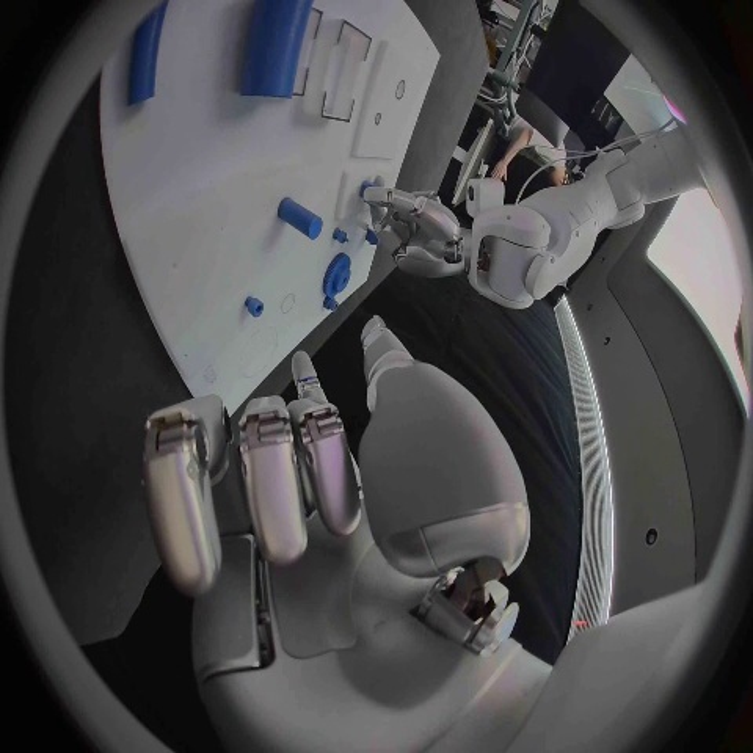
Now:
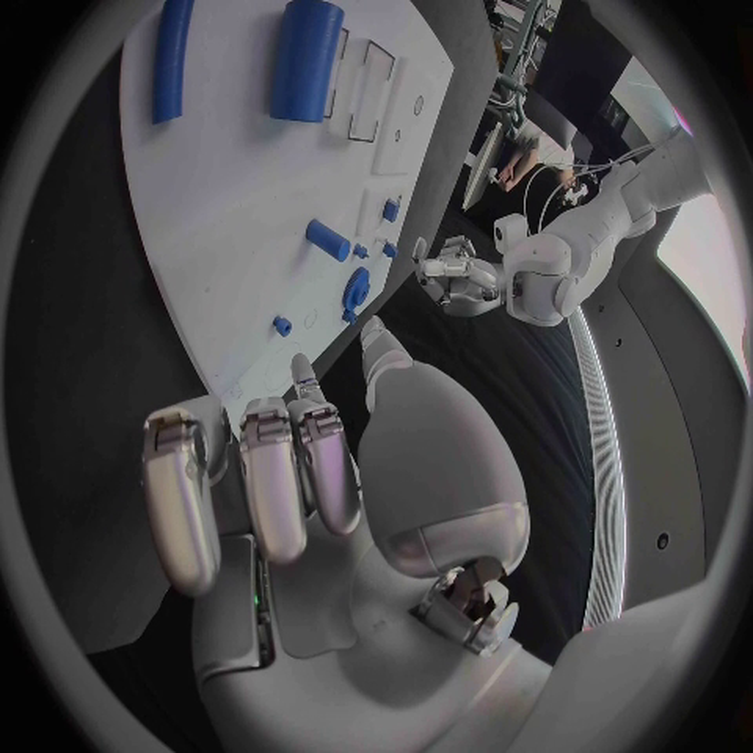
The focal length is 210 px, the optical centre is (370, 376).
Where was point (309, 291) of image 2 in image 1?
[285, 273]
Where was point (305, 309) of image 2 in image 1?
[280, 293]
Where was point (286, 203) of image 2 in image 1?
[257, 180]
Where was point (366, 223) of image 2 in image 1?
[345, 207]
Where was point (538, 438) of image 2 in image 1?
[525, 433]
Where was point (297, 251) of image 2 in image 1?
[269, 231]
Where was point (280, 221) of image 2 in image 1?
[250, 199]
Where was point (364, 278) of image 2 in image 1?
[345, 264]
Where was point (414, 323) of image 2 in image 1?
[401, 316]
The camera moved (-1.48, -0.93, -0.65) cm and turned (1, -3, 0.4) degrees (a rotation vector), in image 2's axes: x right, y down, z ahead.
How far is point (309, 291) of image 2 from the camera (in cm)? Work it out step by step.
In image 1: (285, 273)
Lens distortion: too large to triangulate
Depth by eye: about 21.2 cm
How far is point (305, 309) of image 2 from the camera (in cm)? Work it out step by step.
In image 1: (280, 293)
Lens distortion: too large to triangulate
Depth by eye: about 23.4 cm
